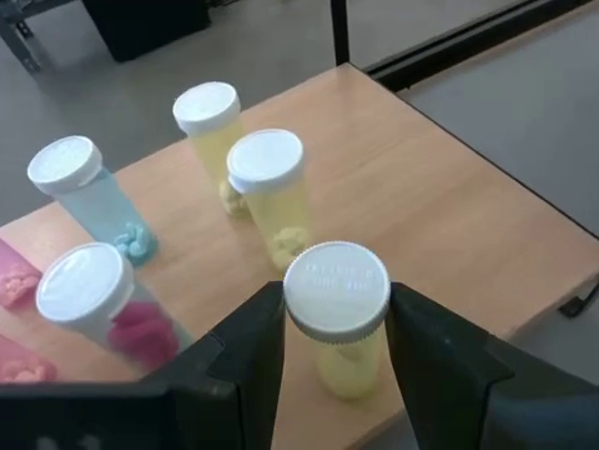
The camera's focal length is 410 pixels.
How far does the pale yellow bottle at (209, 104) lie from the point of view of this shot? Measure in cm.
16.4 cm
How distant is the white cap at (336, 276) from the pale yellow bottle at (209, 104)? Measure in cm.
10.1 cm
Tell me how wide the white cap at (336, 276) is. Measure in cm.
2.5 cm
